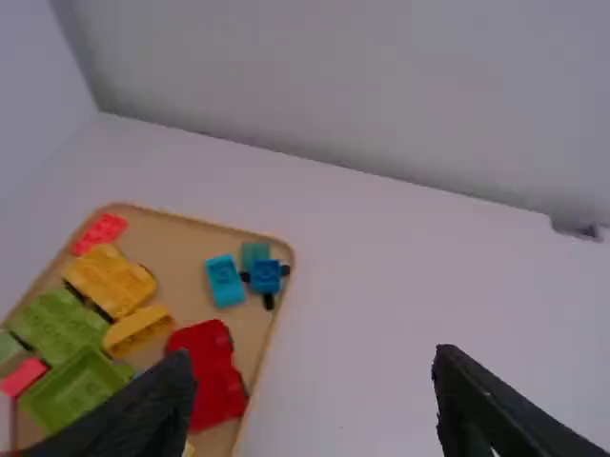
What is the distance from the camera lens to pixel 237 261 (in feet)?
1.46

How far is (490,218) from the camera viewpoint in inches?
20.33

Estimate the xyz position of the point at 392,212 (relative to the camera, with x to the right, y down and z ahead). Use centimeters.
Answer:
(10.8, -2.7, 51.2)

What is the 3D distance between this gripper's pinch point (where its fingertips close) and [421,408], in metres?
0.31

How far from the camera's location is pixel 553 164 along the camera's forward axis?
49.5 centimetres

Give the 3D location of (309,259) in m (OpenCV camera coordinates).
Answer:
(-0.005, 0.033, 0.455)

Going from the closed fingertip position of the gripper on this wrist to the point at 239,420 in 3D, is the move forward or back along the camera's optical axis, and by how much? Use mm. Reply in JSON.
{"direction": "forward", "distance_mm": 241}

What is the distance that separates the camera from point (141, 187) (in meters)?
0.52

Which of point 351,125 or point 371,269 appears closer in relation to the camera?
point 371,269

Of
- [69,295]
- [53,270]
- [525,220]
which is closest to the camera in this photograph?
[69,295]

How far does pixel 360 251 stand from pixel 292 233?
0.296 ft

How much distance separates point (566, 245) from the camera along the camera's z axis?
49.4cm

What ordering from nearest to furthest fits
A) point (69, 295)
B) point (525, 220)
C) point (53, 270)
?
point (69, 295) < point (53, 270) < point (525, 220)

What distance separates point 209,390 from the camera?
327 mm

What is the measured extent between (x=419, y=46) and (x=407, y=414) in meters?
0.40

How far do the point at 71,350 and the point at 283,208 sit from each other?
11.22 inches

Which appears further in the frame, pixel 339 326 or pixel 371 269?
pixel 371 269

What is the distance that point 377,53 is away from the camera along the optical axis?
1.470 feet

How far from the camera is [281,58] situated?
0.49 meters

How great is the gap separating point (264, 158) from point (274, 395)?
34.3 cm

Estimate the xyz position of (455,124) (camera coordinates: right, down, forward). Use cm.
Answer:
(18.8, -14.3, 49.0)

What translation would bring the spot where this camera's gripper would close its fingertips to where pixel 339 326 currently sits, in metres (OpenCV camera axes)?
(0.028, 0.067, 0.309)

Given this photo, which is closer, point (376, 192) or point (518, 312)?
point (518, 312)

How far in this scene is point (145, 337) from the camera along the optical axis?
369mm

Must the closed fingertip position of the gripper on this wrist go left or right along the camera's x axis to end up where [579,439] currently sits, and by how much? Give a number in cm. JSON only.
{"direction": "right", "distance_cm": 3.9}

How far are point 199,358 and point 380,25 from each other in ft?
1.33

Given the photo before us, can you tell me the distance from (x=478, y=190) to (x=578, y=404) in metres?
0.30
